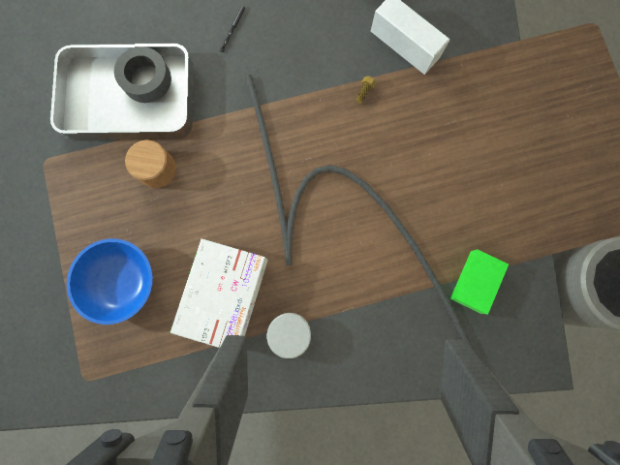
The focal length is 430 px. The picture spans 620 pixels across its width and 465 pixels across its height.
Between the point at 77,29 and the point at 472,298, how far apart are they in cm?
49.6

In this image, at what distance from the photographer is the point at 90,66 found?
1.486ft

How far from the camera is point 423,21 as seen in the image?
0.428 m

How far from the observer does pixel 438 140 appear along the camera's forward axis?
1.465ft

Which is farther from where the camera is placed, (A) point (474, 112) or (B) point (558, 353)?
(A) point (474, 112)

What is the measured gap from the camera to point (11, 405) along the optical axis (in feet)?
1.328

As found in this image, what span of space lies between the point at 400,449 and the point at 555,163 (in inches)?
31.83

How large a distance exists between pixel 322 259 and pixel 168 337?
6.60 inches

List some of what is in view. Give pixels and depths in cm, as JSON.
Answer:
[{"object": "cylinder", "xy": [289, 335], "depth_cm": 39.4}, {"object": "bolt", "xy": [366, 86], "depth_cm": 44.5}, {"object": "bowl", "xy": [109, 281], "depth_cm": 41.9}, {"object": "box", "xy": [219, 294], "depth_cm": 39.2}, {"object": "block", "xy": [480, 281], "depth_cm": 40.9}]

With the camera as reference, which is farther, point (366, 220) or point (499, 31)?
point (499, 31)

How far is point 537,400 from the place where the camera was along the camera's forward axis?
1.023 metres

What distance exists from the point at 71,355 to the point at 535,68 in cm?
55.7

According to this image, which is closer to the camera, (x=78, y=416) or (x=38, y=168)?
(x=78, y=416)

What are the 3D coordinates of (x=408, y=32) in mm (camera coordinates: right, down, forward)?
(98, -199, 426)

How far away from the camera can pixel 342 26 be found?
466 millimetres

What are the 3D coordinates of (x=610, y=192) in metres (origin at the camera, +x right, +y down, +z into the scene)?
(0.308, -0.041, 0.440)

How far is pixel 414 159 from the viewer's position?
1.455ft

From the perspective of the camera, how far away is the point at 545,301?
0.423 metres
